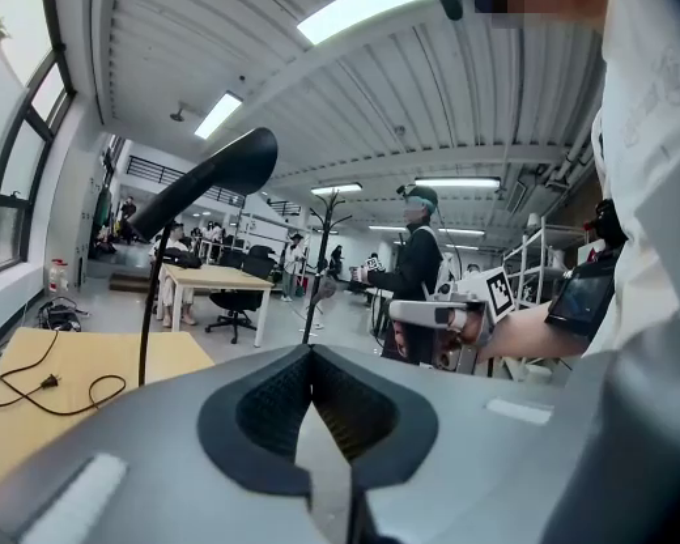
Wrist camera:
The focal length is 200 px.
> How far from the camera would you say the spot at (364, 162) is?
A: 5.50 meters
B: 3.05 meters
B: 3.05 meters
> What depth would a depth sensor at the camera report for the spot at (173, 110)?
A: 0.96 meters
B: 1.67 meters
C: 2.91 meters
B: 1.67 meters
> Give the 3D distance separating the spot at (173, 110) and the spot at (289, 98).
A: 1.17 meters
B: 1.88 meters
B: 1.88 meters
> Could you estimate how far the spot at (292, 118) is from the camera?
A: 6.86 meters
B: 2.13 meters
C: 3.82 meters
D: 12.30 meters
B: 2.13 meters
